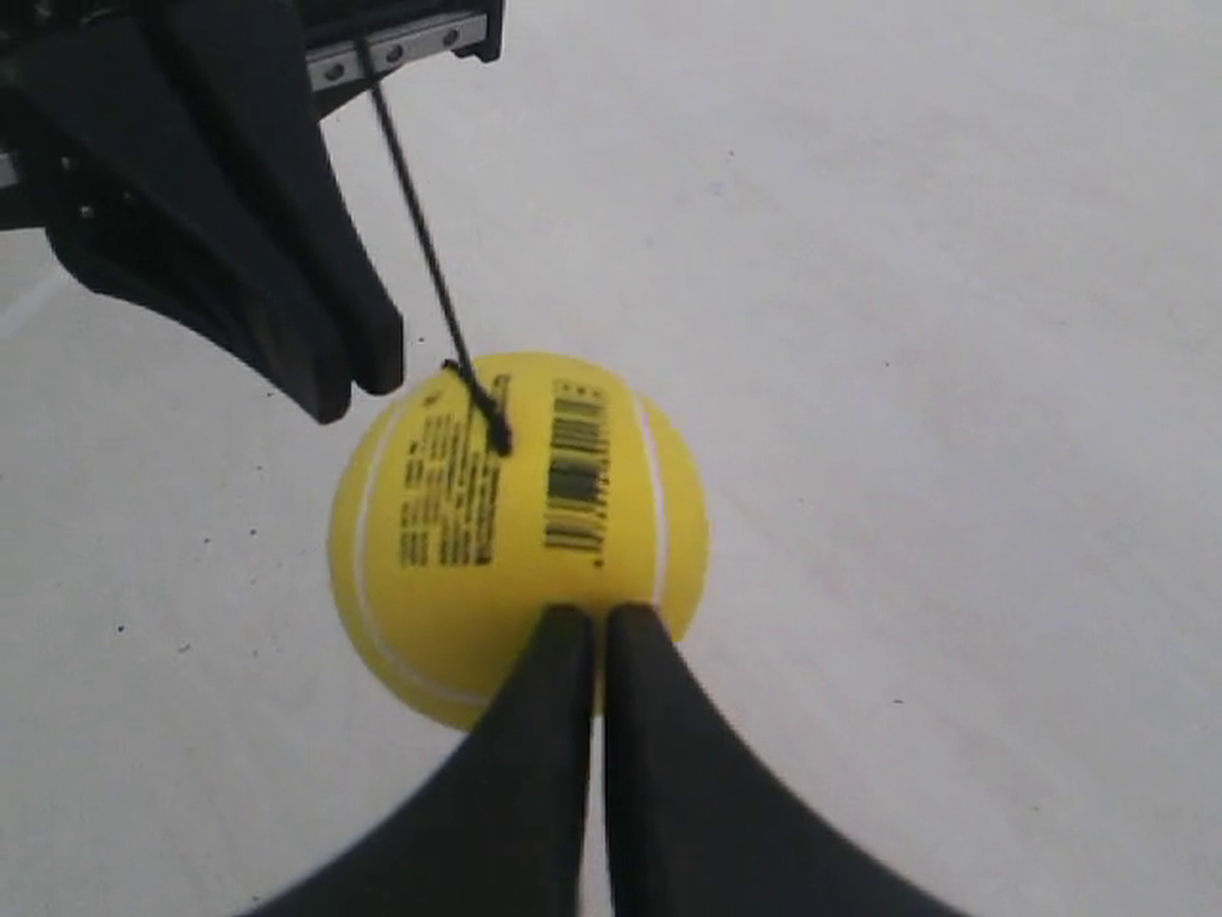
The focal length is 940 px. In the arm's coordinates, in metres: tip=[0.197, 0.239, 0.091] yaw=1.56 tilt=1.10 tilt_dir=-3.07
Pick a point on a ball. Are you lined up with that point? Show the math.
Ball: pixel (516, 526)
Going straight down, the gripper lands at: (668, 909)
Error right in the picture ≈ -0.009 m
Error up in the picture ≈ 0.011 m
Picture right, in the arm's axes = (cos(yaw), sin(yaw)) = (cos(1.56), sin(1.56)) = (0.011, 1.000)
Picture up, in the arm's axes = (-sin(yaw), cos(yaw)) = (-1.000, 0.011)
Move = error right × picture right + error up × picture up = -0.009 × (0.011, 1.000) + 0.011 × (-1.000, 0.011) = (-0.011, -0.009) m
Target = tip + move = (0.197, 0.239) + (-0.011, -0.009) = (0.186, 0.230) m
Distance to move = √((-0.011)² + (-0.009)²) = 0.014 m
Lined up (within 0.02 m)? 0.014 < 0.02, so yes
